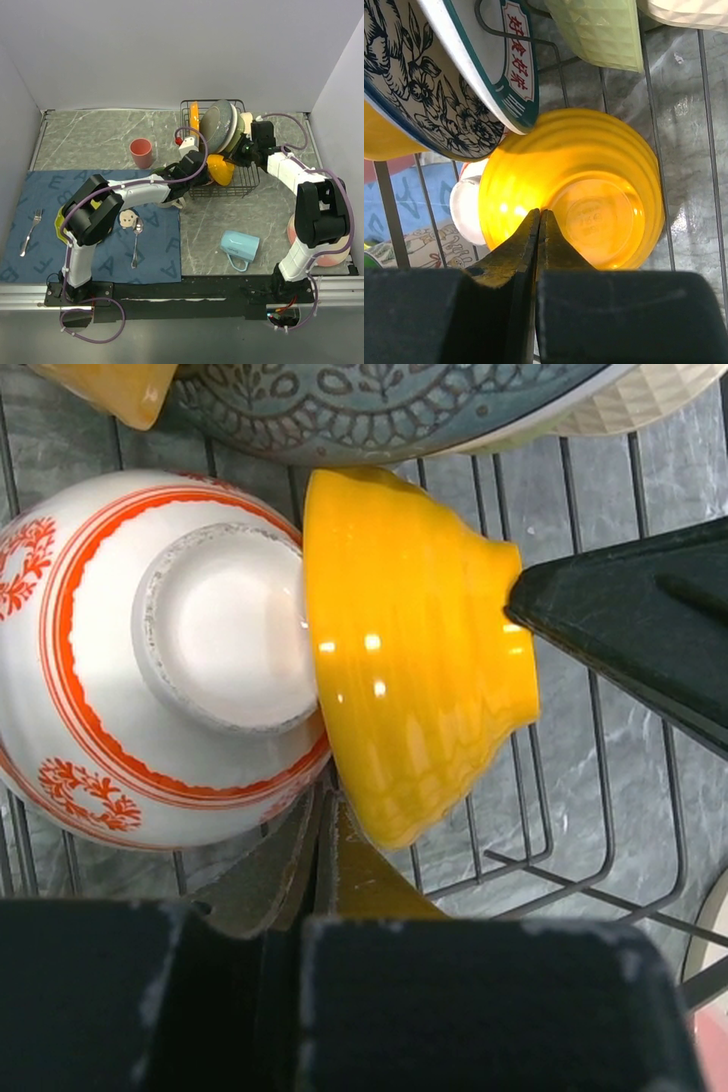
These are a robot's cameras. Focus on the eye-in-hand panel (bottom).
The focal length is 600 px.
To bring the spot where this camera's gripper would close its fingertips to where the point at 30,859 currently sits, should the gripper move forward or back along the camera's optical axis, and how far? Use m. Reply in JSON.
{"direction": "forward", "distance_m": 0.030}

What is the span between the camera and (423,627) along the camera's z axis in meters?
0.144

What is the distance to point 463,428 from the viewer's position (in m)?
0.135

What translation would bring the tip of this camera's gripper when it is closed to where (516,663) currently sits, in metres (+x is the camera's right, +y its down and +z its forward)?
(0.049, -0.035, 0.007)

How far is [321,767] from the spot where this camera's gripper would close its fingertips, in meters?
0.017

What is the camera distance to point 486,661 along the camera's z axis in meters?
0.152

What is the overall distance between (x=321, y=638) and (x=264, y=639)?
0.50 inches

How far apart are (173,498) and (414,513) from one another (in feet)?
0.197

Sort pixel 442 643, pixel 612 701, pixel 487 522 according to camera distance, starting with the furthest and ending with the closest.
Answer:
pixel 612 701 → pixel 487 522 → pixel 442 643

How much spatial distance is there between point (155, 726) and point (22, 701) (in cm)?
3.0

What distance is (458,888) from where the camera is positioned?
0.266 meters

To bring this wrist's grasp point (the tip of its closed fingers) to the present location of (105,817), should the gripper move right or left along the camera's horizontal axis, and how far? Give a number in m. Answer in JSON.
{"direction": "left", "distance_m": 0.052}

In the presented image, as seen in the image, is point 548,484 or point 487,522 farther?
point 548,484

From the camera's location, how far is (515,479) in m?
0.305

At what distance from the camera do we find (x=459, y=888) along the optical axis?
0.873 feet

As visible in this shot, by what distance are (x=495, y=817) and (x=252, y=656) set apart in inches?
7.48

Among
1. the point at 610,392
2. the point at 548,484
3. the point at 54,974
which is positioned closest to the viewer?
the point at 54,974

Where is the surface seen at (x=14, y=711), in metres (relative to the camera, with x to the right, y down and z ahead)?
(-0.077, -0.004, 0.129)

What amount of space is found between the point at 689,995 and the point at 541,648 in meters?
0.179

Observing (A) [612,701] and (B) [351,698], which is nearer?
(B) [351,698]

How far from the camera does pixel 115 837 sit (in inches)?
5.77

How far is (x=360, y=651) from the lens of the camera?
137mm

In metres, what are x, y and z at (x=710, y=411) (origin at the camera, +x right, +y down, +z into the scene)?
(0.239, -0.218, 0.412)

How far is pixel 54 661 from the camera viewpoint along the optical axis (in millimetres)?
124

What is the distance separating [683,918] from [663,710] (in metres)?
0.285

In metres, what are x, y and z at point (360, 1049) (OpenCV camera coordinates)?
(0.000, 0.016, 0.029)

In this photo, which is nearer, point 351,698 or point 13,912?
point 13,912
